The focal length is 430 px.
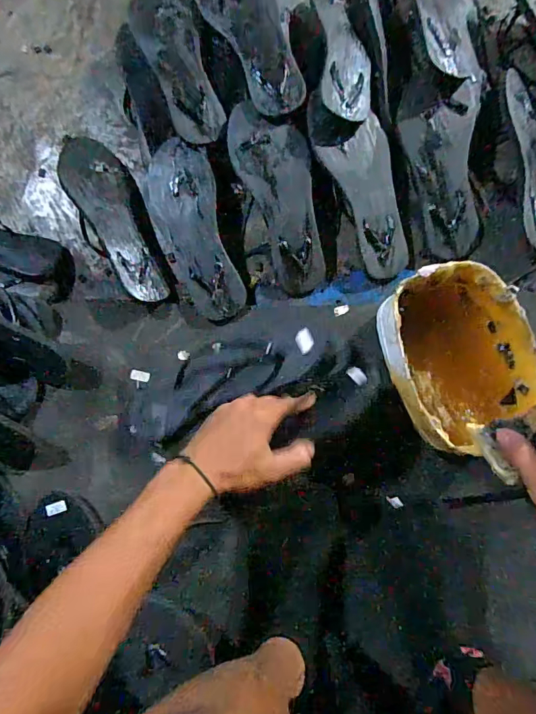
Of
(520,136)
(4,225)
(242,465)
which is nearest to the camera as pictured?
(242,465)

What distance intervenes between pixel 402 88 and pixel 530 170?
0.184m

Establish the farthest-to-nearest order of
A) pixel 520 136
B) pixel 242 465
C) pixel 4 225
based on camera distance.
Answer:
pixel 4 225 → pixel 520 136 → pixel 242 465

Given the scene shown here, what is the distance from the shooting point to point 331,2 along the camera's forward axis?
55.5cm

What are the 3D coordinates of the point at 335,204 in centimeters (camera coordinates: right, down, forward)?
(8.4, -19.2, 54.1)

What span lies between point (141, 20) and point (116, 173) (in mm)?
202

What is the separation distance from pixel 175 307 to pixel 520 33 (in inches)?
21.84

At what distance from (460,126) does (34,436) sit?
639mm

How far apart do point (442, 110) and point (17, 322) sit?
0.578 m

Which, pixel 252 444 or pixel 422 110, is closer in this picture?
pixel 252 444

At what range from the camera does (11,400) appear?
0.507 m

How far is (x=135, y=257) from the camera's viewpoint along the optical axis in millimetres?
540

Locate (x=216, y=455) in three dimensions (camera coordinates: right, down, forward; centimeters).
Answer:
(-4.8, 9.0, 39.6)

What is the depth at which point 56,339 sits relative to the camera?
536mm

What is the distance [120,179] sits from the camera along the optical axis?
58.4 centimetres

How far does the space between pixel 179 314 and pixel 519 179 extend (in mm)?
450

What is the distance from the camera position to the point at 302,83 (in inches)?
20.88

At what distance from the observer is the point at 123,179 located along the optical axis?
1.926 ft

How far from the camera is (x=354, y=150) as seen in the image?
533 millimetres

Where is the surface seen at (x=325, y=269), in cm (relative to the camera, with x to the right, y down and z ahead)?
(7.4, -11.2, 55.0)

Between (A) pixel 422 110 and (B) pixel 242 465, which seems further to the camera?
(A) pixel 422 110

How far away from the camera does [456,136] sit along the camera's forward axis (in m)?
0.528
